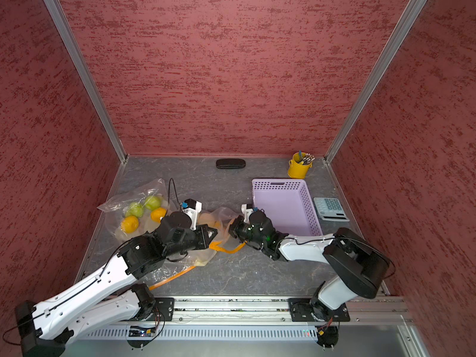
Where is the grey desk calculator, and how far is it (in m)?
(329, 209), 1.000 m
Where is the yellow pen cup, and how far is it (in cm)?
(298, 167), 107.5 cm
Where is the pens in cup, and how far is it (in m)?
(304, 158), 0.997 m
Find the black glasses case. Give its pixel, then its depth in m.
(224, 162), 1.185 m
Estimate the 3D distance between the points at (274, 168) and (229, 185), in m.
0.277
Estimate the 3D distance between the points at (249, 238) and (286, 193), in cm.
41.6
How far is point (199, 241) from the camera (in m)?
0.600
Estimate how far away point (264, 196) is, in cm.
106.3
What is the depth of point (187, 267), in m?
0.837
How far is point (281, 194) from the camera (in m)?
1.072
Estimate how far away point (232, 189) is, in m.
1.092
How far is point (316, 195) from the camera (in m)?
1.073
